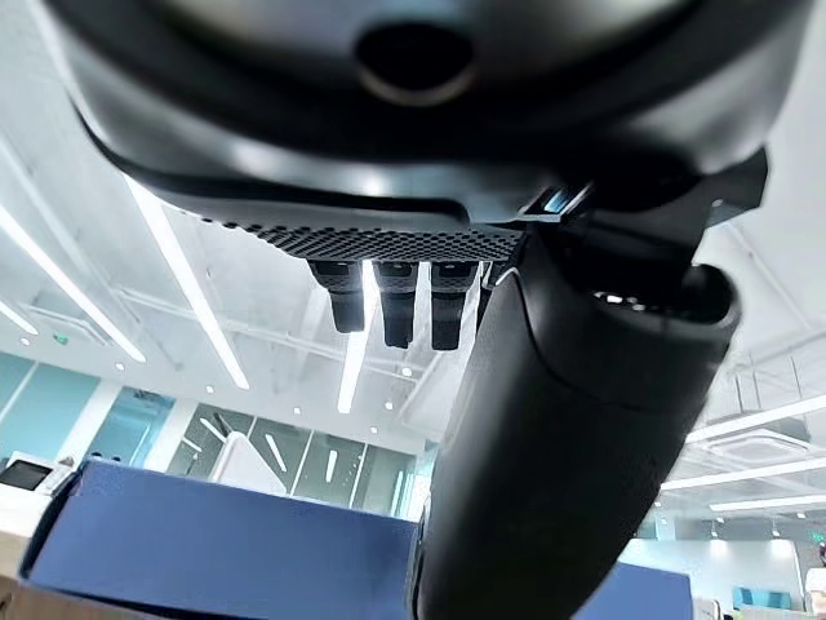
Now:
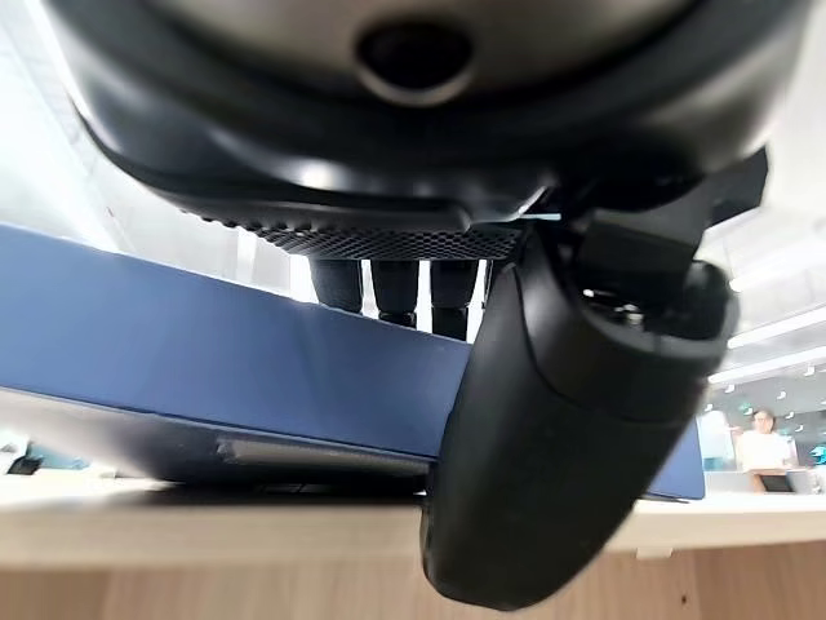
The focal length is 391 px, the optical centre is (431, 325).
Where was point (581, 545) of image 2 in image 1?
on the gripper
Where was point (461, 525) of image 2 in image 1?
on the gripper
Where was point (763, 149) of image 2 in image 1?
on the gripper
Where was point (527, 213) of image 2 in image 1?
on the gripper
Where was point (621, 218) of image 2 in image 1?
on the gripper
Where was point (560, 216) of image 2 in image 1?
on the gripper
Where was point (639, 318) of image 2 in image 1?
on the gripper
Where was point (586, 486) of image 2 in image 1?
on the gripper
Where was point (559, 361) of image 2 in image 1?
on the gripper
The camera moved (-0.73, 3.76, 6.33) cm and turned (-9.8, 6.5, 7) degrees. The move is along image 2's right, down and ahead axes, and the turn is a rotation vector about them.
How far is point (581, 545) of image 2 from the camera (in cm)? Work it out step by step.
Match in image 1: it moves with the camera, so can't triangulate
Depth ≈ 6.9 cm
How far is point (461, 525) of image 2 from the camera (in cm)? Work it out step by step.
Match in image 1: it moves with the camera, so can't triangulate
Depth ≈ 7.9 cm
